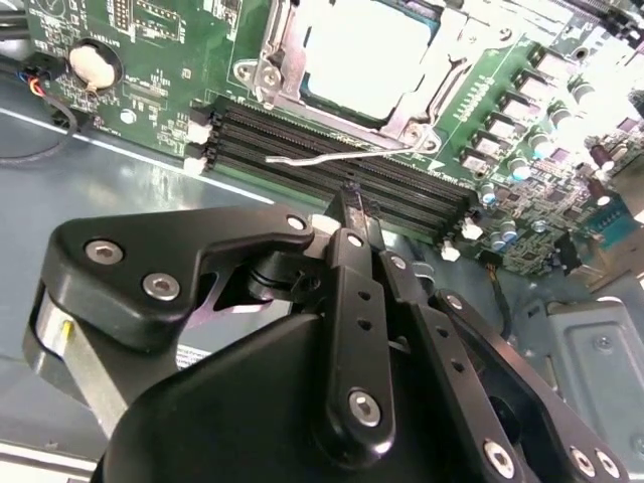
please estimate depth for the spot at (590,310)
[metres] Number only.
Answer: 0.198
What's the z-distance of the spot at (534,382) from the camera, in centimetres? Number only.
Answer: 9.5
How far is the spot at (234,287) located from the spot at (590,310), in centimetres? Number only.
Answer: 18.4
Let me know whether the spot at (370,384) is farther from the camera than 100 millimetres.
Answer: nope
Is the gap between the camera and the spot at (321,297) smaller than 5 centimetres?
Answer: nope
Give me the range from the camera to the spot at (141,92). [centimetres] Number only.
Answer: 19.2
